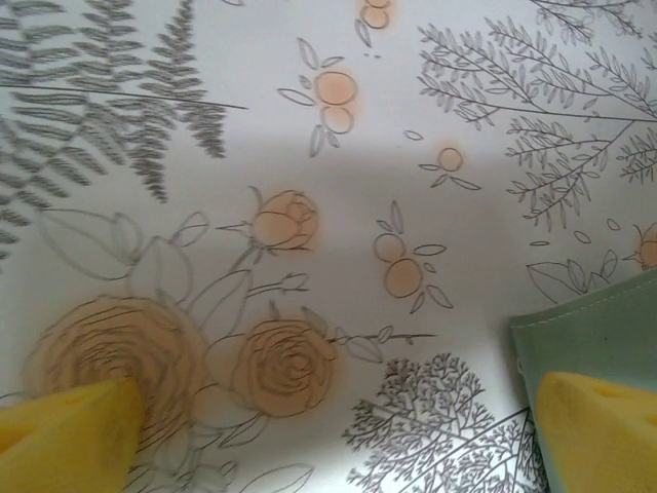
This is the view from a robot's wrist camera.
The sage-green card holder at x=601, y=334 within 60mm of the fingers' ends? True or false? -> False
